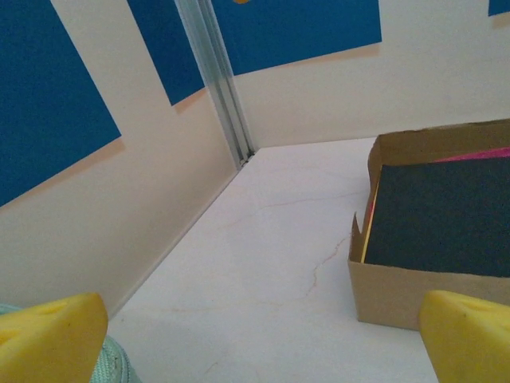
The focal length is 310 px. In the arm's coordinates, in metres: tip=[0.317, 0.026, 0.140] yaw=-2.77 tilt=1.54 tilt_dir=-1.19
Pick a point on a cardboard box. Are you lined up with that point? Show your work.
Cardboard box: pixel (430, 231)
Where the gripper would land if lowered vertically: below the picture
Offset right in the picture ≈ 0.119 m
Offset up in the picture ≈ 0.148 m
Picture right, in the arm's axes = (cos(yaw), sin(yaw)) = (cos(-2.77), sin(-2.77)) = (-0.932, -0.363)
Picture up, in the arm's axes = (-sin(yaw), cos(yaw)) = (0.363, -0.932)
Move = offset right × picture right + offset up × picture up = 0.119 × (-0.932, -0.363) + 0.148 × (0.363, -0.932) = (-0.057, -0.181) m
Goal = tip + move = (0.317, 0.026) + (-0.057, -0.181) = (0.260, -0.155) m
Distance to move = √((-0.057)² + (-0.181)²) = 0.190 m
Lined up (within 0.02 m)? 0.190 ≥ 0.02, so no
